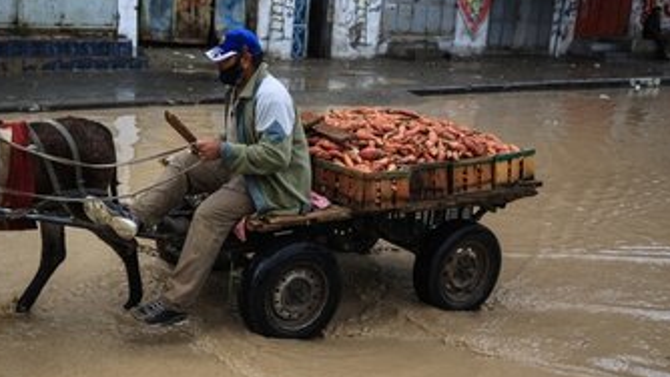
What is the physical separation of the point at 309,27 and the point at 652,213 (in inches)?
490

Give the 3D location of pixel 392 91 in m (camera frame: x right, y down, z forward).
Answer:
(1.01, -1.75, 14.66)

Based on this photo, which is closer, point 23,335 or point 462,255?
point 23,335

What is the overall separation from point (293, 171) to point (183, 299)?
938 millimetres

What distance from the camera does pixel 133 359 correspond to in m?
4.22

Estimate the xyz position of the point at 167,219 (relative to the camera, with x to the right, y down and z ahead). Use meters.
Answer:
(-1.00, 0.19, 4.73)

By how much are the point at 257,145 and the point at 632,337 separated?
8.77 feet

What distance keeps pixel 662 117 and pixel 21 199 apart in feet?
41.2

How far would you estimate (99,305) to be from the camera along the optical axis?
4888 mm

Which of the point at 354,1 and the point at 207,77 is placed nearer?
the point at 207,77

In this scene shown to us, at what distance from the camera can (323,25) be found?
62.4 feet

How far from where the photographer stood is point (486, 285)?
17.8ft

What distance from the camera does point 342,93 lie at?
13.9 metres

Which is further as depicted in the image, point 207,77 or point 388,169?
point 207,77

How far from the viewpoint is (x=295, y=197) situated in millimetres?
4487

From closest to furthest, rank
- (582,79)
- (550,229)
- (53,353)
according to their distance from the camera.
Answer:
(53,353) < (550,229) < (582,79)

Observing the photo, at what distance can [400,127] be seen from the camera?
5.30 metres

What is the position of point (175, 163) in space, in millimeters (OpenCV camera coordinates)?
(-993, -156, 4928)

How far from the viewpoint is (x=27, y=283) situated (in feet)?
17.0

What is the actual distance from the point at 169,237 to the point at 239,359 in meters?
0.81

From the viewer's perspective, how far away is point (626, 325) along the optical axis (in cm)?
540

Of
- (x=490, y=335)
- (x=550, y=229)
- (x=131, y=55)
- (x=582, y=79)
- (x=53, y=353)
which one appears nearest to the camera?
(x=53, y=353)

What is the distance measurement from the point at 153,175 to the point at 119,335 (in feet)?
11.6
